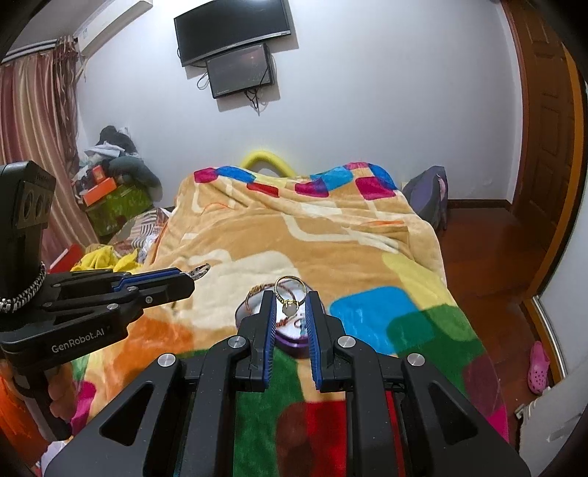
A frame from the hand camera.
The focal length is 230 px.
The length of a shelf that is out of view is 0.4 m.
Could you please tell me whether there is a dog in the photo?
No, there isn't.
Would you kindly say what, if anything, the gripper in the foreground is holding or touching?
A small silvery looped item is between its fingertips, though it isn't clear whether it is being gripped.
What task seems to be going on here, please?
Handling small items at a bowl
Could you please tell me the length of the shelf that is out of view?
The shelf is 0.4 m long.
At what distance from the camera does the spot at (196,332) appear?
roughly 10.3 inches
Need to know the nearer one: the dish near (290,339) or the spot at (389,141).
the dish near (290,339)
